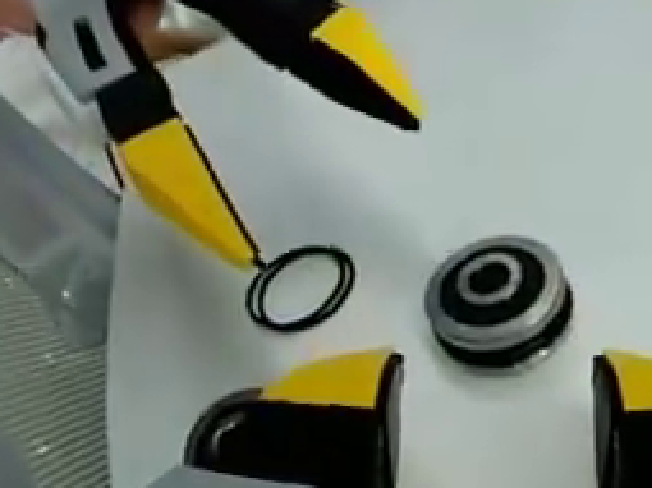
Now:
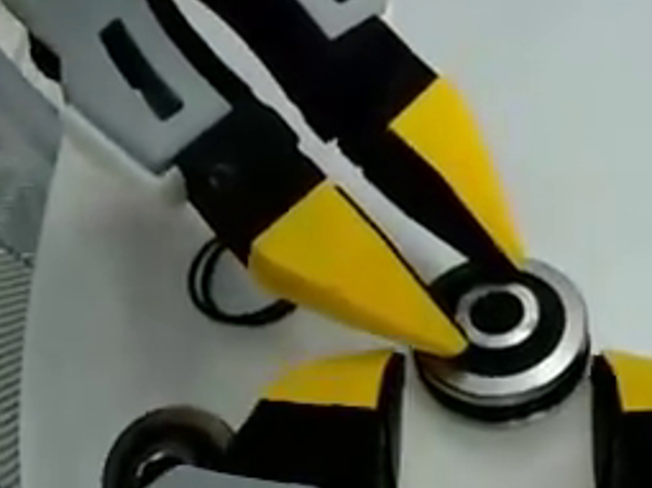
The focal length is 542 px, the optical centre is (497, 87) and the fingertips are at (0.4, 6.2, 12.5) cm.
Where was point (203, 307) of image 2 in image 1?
[260, 322]
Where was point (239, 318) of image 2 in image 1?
[290, 325]
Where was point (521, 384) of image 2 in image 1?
[511, 328]
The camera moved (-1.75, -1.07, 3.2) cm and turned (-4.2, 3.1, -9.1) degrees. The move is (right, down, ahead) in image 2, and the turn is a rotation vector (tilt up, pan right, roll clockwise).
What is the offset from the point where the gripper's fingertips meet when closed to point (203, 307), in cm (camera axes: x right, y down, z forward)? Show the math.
In image 1: (260, 322)
Lens distortion: too large to triangulate
Estimated depth ≈ 13.9 cm
Right of the camera ≈ -9.0 cm
Down from the camera ≈ 6.8 cm
From the fingertips = (right, down, depth) - fingertips = (-9.0, 6.8, 13.9) - (0.4, 6.2, 12.5) = (-9.4, 0.6, 1.4) cm
Between the fingers? no
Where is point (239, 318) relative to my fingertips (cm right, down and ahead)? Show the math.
In image 1: (290, 325)
Lens distortion: too large to triangulate
Estimated depth ≈ 13.6 cm
Right of the camera ≈ -7.6 cm
Down from the camera ≈ 6.8 cm
From the fingertips = (right, down, depth) - fingertips = (-7.6, 6.8, 13.6) - (0.4, 6.2, 12.5) = (-8.0, 0.6, 1.1) cm
Between the fingers? no
